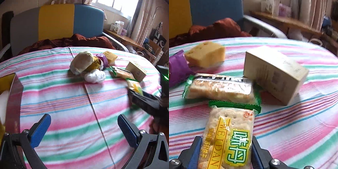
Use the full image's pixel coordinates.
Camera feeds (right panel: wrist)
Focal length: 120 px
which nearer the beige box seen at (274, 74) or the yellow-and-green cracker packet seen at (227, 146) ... yellow-and-green cracker packet
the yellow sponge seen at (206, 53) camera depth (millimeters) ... 210
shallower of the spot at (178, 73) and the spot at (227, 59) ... spot at (178, 73)
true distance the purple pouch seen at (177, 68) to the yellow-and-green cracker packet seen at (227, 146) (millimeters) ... 159
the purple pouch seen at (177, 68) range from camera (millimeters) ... 172
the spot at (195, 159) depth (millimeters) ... 72
